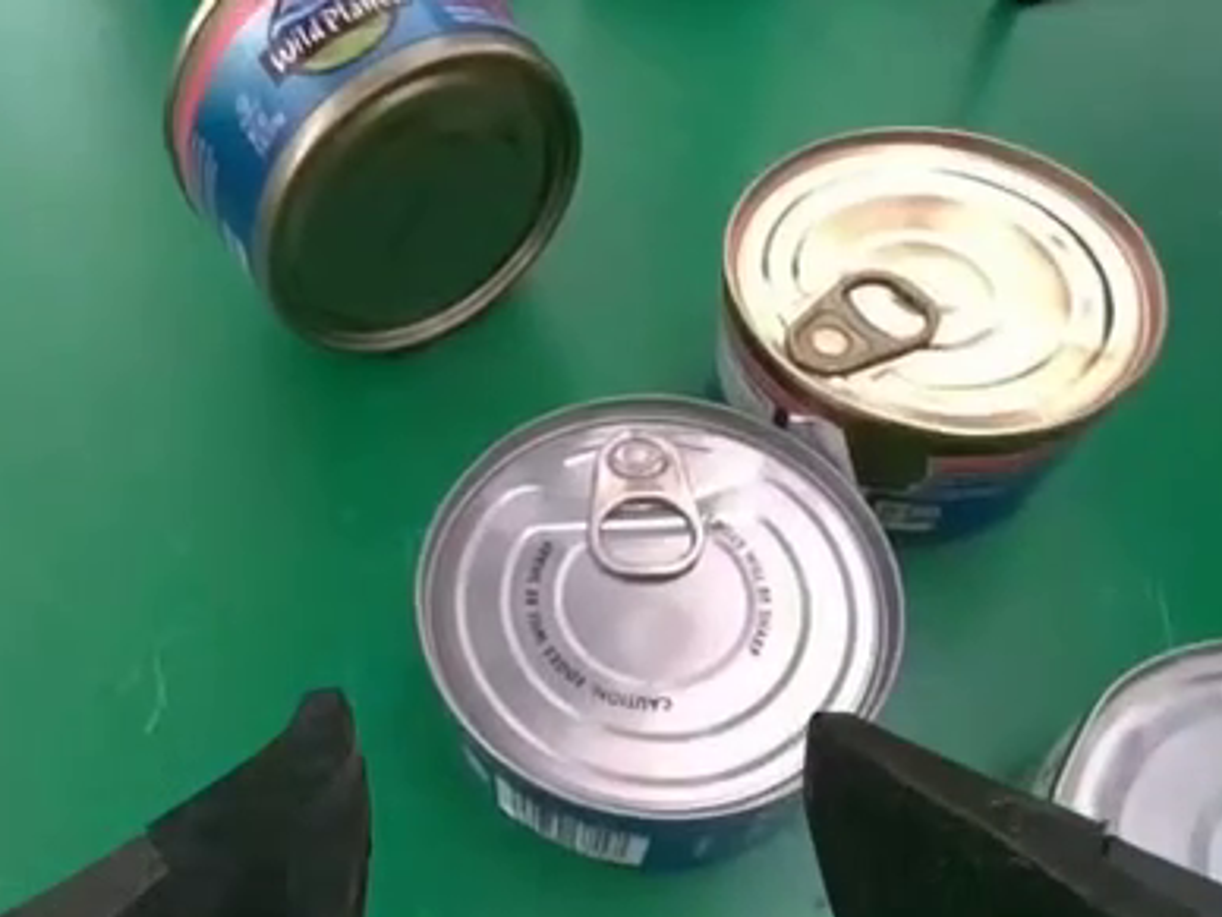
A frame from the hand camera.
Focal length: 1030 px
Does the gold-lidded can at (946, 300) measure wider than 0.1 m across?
No.
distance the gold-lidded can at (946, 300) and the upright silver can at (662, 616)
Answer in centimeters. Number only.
8.8
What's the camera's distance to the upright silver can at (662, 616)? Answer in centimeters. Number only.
18.4
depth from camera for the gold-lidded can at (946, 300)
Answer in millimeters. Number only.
203
